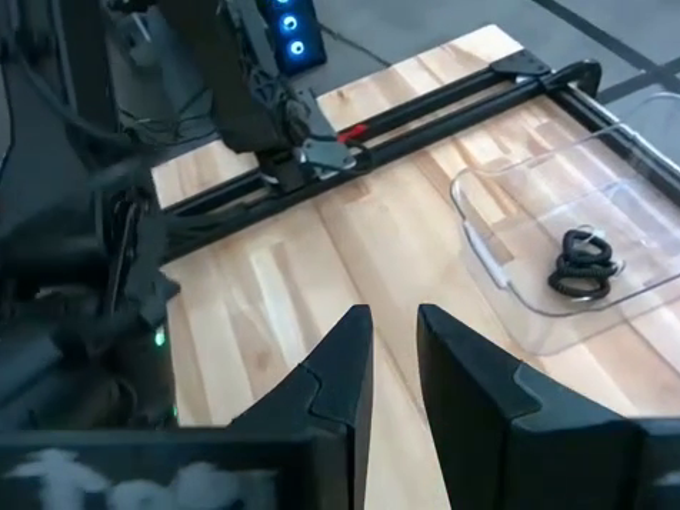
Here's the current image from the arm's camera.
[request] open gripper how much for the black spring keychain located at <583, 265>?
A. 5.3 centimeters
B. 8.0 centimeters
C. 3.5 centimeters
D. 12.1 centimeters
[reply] A
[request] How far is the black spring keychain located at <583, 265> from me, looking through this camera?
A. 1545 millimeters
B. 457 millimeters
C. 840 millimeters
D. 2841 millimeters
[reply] B
